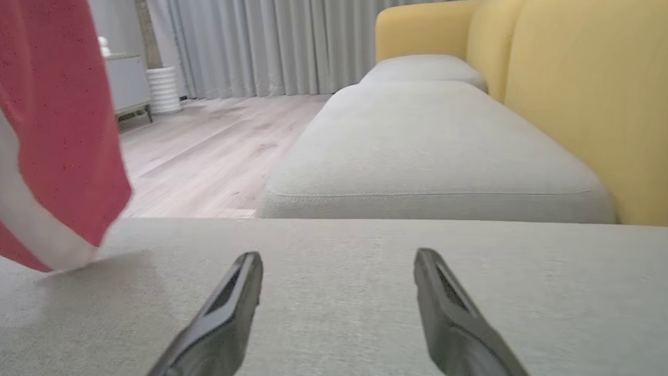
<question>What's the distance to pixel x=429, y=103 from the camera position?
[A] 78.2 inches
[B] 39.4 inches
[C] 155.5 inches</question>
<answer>B</answer>
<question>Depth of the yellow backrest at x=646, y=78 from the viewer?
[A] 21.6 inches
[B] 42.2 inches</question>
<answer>A</answer>
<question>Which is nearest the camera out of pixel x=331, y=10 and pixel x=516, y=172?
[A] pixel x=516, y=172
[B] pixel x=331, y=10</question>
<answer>A</answer>
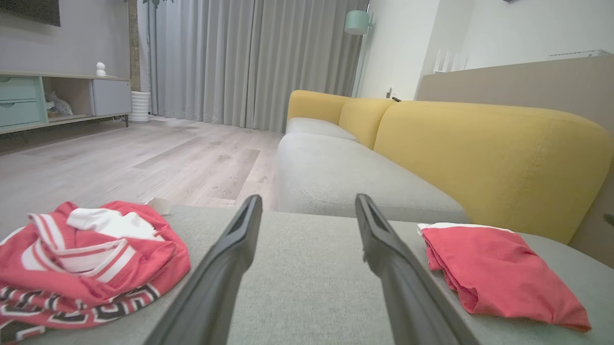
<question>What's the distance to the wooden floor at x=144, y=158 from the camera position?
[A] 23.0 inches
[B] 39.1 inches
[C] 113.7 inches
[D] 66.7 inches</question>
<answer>D</answer>
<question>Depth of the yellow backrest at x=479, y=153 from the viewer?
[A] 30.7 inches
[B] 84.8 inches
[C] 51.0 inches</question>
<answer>A</answer>
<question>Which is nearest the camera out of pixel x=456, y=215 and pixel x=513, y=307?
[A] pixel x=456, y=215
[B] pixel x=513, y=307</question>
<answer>B</answer>
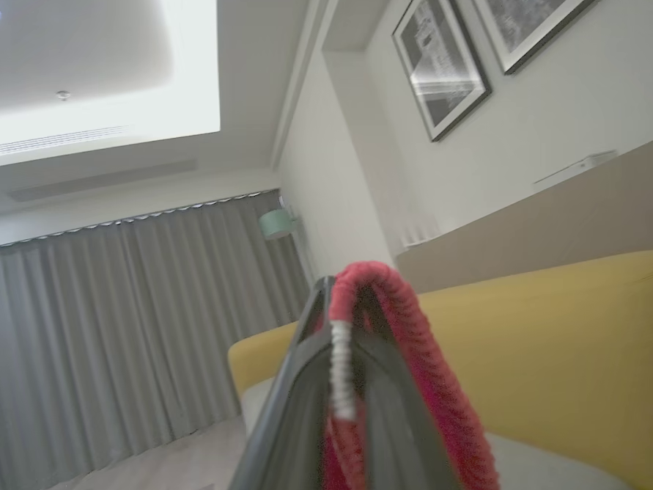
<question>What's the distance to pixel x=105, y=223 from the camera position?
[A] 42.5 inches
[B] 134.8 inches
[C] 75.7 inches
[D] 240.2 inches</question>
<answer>B</answer>
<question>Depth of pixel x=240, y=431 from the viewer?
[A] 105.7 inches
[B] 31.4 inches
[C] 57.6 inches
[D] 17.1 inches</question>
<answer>A</answer>
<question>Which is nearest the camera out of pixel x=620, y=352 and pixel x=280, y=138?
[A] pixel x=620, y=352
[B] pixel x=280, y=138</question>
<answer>A</answer>
